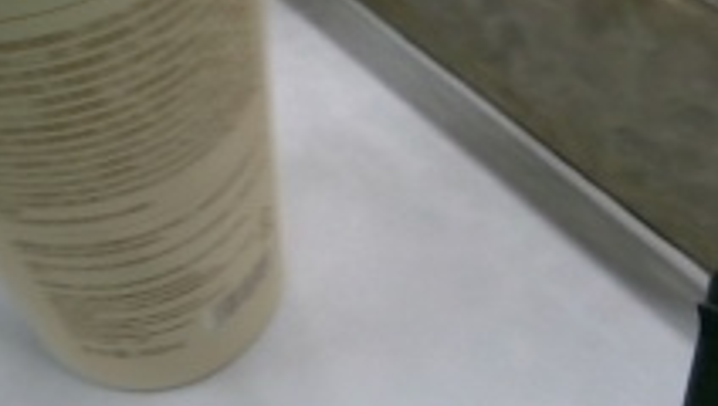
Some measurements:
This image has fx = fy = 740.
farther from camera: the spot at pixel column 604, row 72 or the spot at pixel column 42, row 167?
The spot at pixel column 604, row 72

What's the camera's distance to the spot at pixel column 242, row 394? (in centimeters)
20.2 cm

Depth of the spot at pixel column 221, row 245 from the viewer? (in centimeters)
16.1 cm

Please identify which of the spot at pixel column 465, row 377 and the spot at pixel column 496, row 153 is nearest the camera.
The spot at pixel column 465, row 377

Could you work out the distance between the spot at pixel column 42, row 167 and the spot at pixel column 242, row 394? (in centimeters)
10.4 cm

